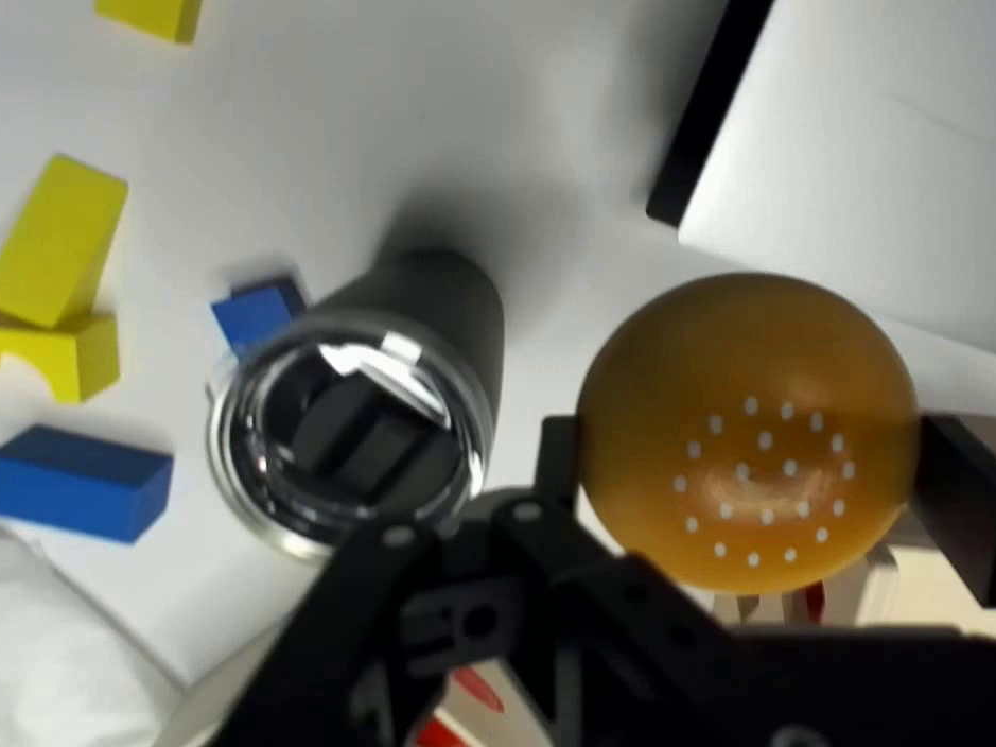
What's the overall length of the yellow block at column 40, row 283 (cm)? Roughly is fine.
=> 6 cm or so.
